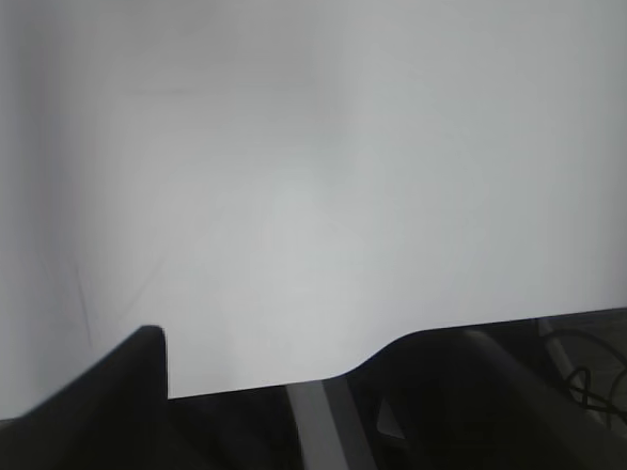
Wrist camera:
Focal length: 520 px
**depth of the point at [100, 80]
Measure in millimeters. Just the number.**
274

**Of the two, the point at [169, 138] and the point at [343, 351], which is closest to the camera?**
point at [169, 138]

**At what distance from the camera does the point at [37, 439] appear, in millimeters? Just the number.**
72

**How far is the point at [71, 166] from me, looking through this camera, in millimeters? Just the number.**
284

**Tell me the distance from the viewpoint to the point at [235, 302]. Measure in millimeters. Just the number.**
315

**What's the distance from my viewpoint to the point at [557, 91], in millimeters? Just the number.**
303

